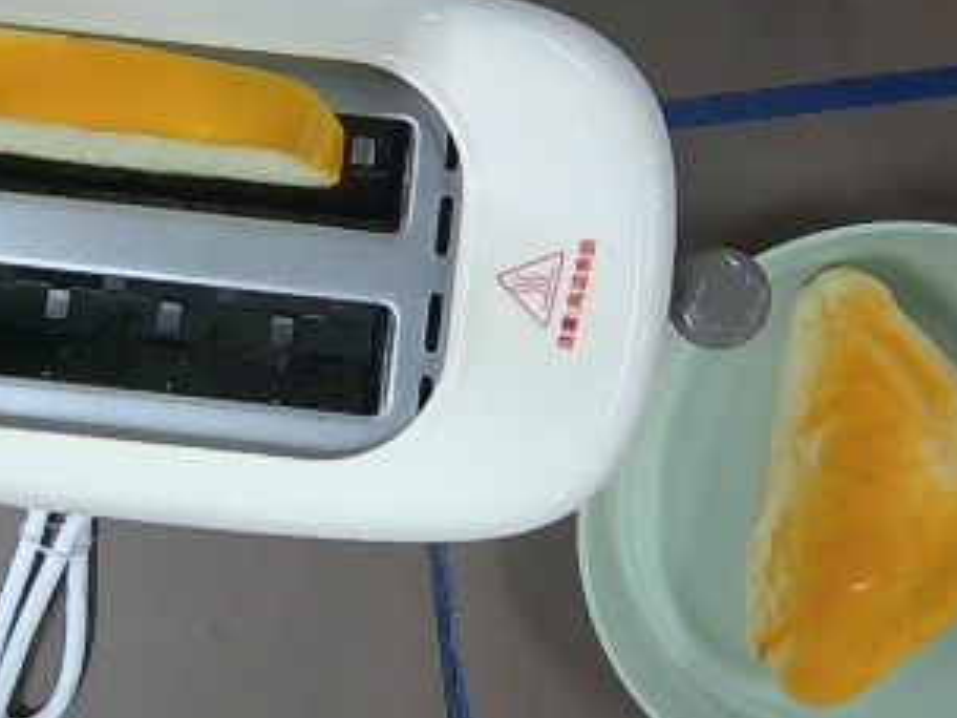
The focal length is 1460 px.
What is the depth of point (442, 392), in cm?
32.5
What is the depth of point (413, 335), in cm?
32.8
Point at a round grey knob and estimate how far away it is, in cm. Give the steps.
Location: (719, 297)
Edges: (720, 250), (720, 351)
Size in pixels = 351 - 250 = 101 px
Physical size ≈ 2.4 cm
Depth = focal length × physical size / size in pixels = 1460 × 2.4 / 101 = 34.7 cm
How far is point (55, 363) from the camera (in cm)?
34.9
